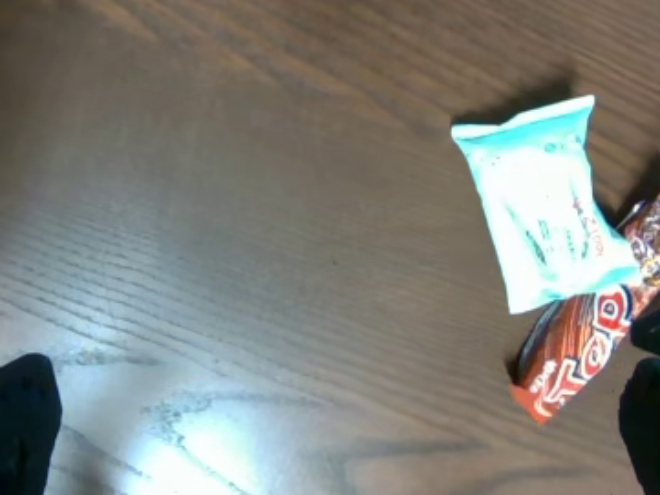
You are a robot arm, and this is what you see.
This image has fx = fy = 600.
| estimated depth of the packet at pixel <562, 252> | 37.7 centimeters |
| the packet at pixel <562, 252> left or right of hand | Right |
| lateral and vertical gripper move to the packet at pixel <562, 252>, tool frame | Right by 14.4 centimeters; down by 13.5 centimeters |
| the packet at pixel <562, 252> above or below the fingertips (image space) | Above |
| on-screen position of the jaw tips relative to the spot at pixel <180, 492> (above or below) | Above |
